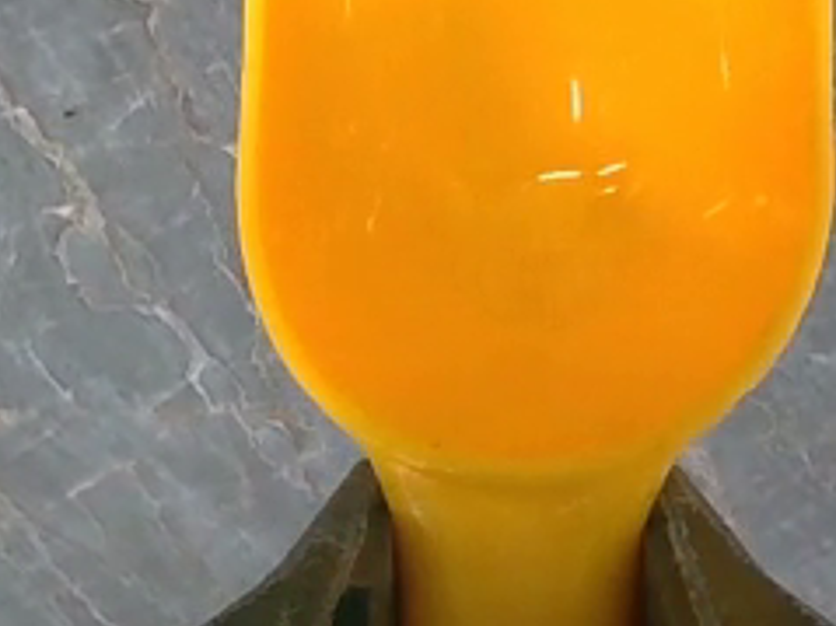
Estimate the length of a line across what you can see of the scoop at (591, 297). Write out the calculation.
Actual size ≈ 5.2 cm
Edges: (253, 297), (809, 297)
Apparent size = 809 − 253 = 556 px
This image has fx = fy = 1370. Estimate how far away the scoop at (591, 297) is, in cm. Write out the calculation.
Distance from the camera = focal length × actual size / apparent size = 1370 × 5.2 / 556 = 12.8 cm
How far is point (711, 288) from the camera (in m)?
0.12
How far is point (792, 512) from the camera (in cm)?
50.2
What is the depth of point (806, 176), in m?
0.13
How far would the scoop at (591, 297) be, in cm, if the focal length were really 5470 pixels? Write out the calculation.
Distance from the camera = focal length × actual size / apparent size = 5470 × 5.2 / 556 = 51.2 cm
